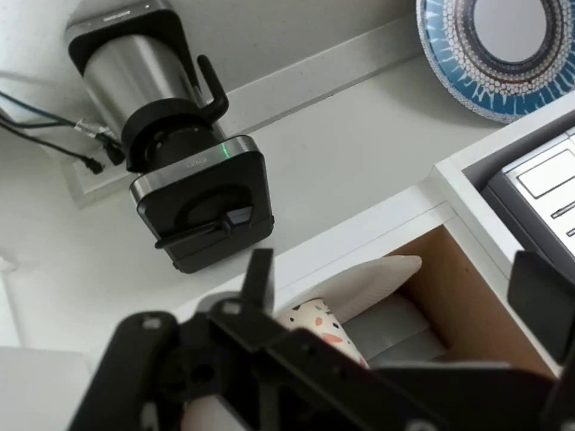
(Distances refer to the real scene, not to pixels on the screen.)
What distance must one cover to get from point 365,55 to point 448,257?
0.640m

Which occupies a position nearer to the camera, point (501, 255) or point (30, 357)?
point (30, 357)

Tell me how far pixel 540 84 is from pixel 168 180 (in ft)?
2.544

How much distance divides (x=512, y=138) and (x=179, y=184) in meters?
0.373

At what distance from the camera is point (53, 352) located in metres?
0.356

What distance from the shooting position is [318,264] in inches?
16.43

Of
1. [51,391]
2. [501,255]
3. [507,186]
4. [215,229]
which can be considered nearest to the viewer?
[51,391]

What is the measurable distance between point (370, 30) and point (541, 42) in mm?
353

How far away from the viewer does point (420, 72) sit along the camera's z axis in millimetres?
940

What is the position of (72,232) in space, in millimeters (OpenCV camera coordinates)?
(-390, 31, 820)

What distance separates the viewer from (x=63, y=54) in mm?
689

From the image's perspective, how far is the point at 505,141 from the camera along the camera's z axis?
1.417 ft

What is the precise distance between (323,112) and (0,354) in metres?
0.733

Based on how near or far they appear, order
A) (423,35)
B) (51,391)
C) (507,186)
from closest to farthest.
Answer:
(51,391) → (507,186) → (423,35)

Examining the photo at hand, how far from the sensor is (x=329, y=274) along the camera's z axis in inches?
16.27

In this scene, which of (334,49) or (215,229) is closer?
(215,229)

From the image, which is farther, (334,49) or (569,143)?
(334,49)

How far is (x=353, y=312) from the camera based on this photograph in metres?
0.521

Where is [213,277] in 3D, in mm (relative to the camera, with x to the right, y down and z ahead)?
(-128, 108, 767)

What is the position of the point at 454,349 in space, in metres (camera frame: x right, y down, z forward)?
(0.212, 0.170, 0.547)

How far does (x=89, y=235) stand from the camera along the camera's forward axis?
32.16 inches

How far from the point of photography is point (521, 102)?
2.846 ft

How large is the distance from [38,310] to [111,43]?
455 millimetres
